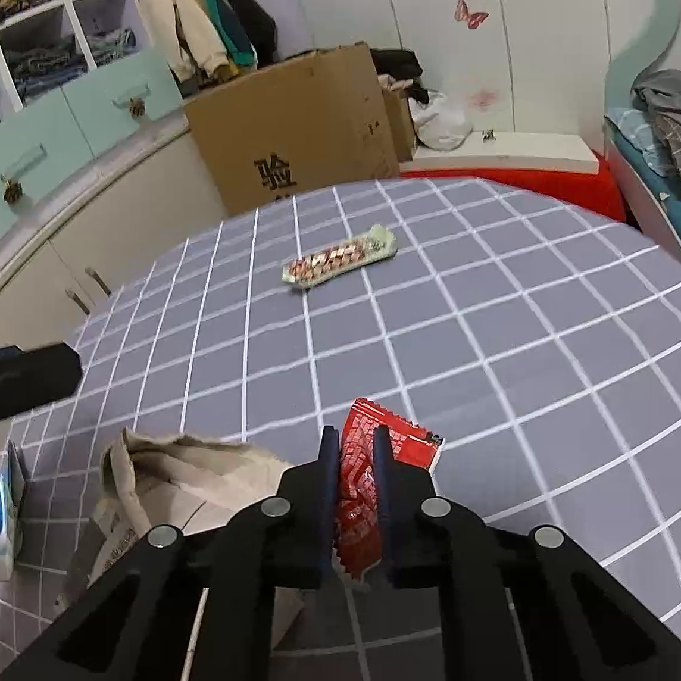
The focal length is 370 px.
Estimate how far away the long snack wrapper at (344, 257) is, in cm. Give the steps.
Physical size ≈ 7.5 cm
Endpoints: (286, 283), (395, 235)
Size in pixels = √((395 - 286)² + (283 - 235)²) = 119 px
Distance = focal length · physical size / size in pixels = 370 · 7.5 / 119 = 23.3 cm
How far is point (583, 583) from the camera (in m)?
0.051
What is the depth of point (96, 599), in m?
0.043
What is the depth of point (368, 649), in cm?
9.1
